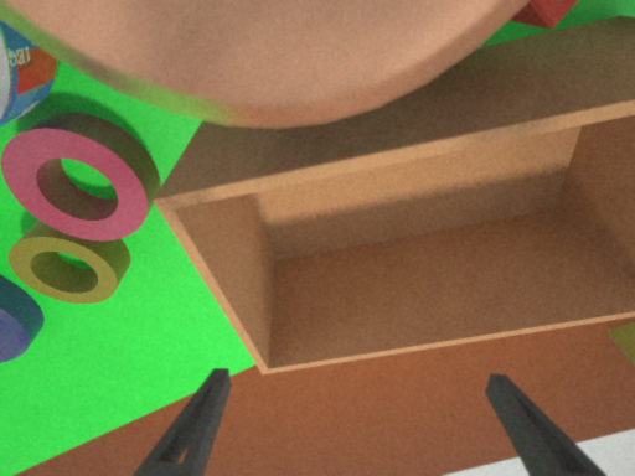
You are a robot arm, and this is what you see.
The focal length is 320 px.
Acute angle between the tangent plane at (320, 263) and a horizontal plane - 90 deg
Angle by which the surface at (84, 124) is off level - 90 deg
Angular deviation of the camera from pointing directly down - 40 deg
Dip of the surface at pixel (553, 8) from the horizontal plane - 0 deg
